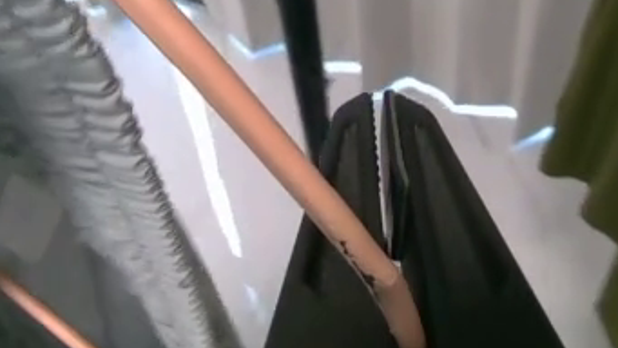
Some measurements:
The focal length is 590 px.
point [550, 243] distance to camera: 1.244 meters
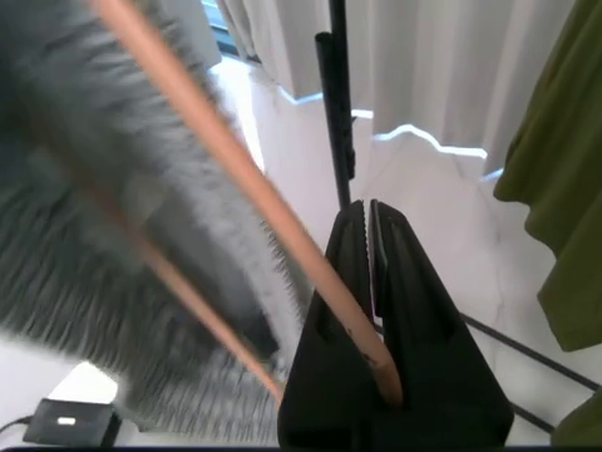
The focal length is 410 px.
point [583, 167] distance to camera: 0.489 meters
